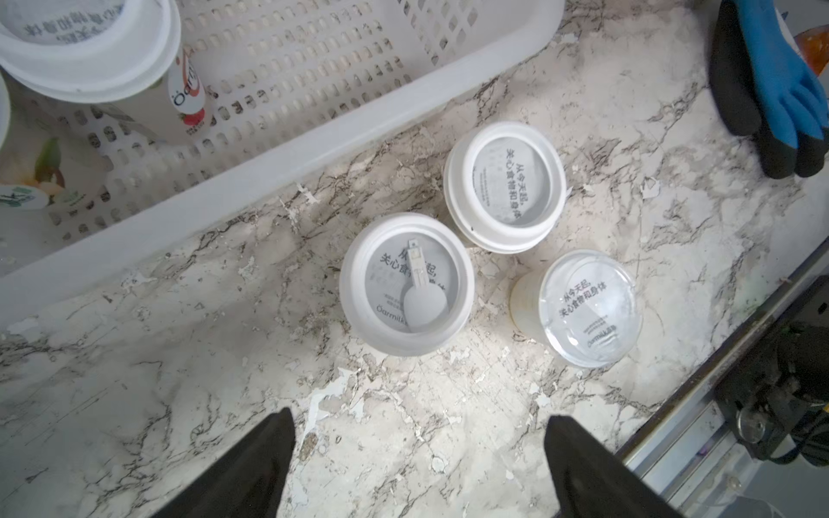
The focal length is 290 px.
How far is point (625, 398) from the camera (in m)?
0.25
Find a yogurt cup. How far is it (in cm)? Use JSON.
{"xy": [375, 274], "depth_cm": 14.4}
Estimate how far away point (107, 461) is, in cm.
17.2
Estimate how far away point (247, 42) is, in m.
0.21
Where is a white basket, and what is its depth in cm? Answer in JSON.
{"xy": [295, 63], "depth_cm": 21.5}
